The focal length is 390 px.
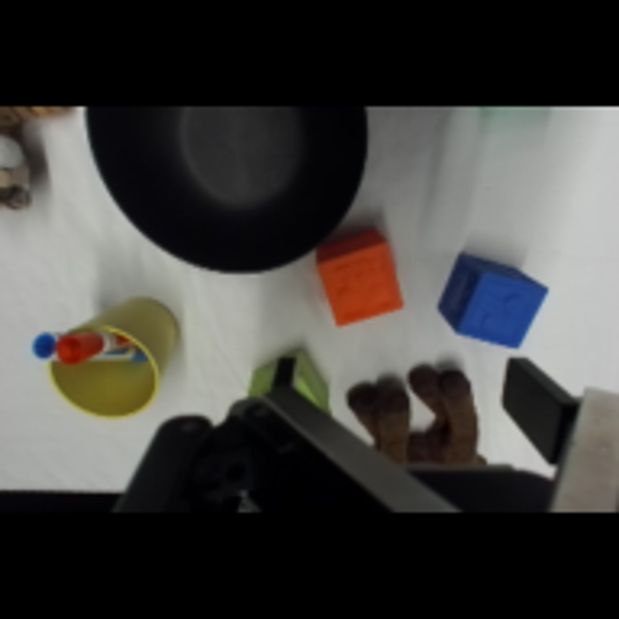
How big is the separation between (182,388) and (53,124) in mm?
248

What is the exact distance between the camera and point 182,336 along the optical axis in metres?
0.37

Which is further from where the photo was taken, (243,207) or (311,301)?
(311,301)

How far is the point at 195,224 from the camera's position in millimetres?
309

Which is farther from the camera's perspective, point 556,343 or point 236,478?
point 556,343

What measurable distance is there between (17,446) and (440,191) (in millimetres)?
493

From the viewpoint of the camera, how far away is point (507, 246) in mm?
339

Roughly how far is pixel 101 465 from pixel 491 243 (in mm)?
460

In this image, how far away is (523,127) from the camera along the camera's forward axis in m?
0.30

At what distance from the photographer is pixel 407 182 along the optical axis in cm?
31.9

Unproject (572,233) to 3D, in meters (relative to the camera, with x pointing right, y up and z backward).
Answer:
(0.230, 0.067, -0.334)

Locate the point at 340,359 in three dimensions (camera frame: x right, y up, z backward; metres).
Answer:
(0.030, -0.049, -0.383)

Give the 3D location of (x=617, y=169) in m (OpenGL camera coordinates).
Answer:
(0.254, 0.116, -0.314)

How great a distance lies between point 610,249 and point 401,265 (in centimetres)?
18.8

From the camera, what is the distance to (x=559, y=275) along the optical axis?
349 mm

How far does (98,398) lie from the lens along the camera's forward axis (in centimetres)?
32.9

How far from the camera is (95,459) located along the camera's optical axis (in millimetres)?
429

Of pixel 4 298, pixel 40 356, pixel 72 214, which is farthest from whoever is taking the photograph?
pixel 4 298

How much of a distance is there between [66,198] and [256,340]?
19.6cm

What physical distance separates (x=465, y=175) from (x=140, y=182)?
25.2 cm

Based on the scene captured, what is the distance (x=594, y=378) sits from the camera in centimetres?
38.9

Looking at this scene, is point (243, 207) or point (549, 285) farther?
point (549, 285)

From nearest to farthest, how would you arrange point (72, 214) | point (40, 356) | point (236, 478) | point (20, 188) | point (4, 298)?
point (236, 478), point (40, 356), point (20, 188), point (72, 214), point (4, 298)
